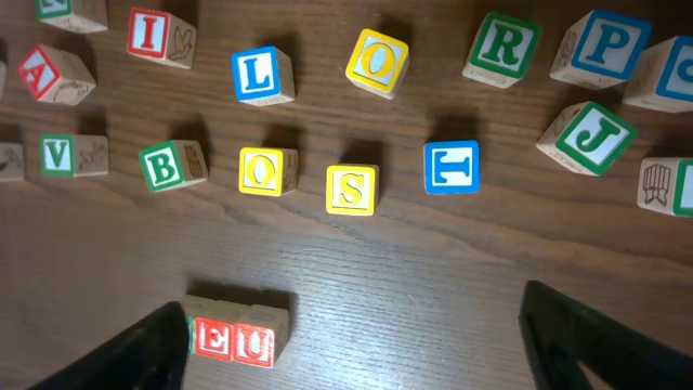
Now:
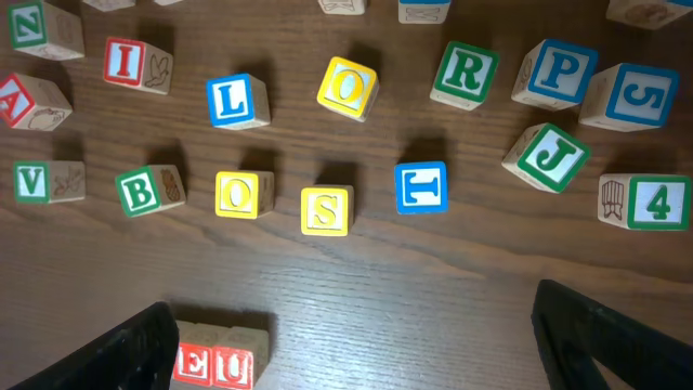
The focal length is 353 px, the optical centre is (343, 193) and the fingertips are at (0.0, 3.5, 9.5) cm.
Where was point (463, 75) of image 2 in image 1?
[501, 50]
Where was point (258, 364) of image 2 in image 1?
[278, 342]
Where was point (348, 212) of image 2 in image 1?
[374, 192]
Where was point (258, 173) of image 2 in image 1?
[282, 150]
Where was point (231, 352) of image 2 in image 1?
[252, 329]
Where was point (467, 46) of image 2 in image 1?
[506, 17]
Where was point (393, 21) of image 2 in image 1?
out of view
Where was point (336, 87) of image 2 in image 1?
[365, 61]
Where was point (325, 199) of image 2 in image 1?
[351, 178]
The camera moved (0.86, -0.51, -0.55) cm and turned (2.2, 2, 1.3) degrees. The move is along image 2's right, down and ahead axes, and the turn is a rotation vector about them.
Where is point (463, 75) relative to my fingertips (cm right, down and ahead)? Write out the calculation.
In image 1: (501, 50)
Lens distortion: small
Without the rotation = (501, 50) rotated by (-2.2, -2, -1.3) degrees = (481, 64)
Disparity in x = 481 - 463 = 18 px
Pixels from centre = 481 - 343 = 138 px
Depth = (focal length × move right - pixels from centre × move ahead) / disparity = (353 × 0.86 - 138 × (-0.55)) / 18 = (303.58 - (-75.9)) / 18 = 379.48 / 18 = 21.1 cm
Right of the camera = (x - centre x) × depth / focal length = (463 - 343) × 21.1 / 353 = 7.2 cm
Down from the camera = (y - centre y) × depth / focal length = (75 - 193) × 21.1 / 353 = -7.1 cm
From the fingertips = (right, down, depth) - fingertips = (7.2, -7.1, 21.1) - (0.0, 3.5, 9.5) = (7.2, -10.6, 11.6) cm
Between the fingers? no
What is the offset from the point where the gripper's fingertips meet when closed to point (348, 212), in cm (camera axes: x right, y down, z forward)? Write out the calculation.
In image 1: (374, 192)
Lens distortion: small
Without the rotation = (374, 192) rotated by (-2.2, -2, -1.3) degrees = (362, 205)
Disparity in x = 362 - 348 = 14 px
Pixels from centre = 362 - 343 = 19 px
Depth = (focal length × move right - pixels from centre × move ahead) / disparity = (353 × 0.86 - 19 × (-0.55)) / 14 = (303.58 - (-10.45)) / 14 = 314.03 / 14 = 22.4 cm
Right of the camera = (x - centre x) × depth / focal length = (348 - 343) × 22.4 / 353 = 0.3 cm
Down from the camera = (y - centre y) × depth / focal length = (212 - 193) × 22.4 / 353 = 1.2 cm
From the fingertips = (right, down, depth) - fingertips = (0.3, 1.2, 22.4) - (0.0, 3.5, 9.5) = (0.3, -2.3, 12.9) cm
Between the fingers? no
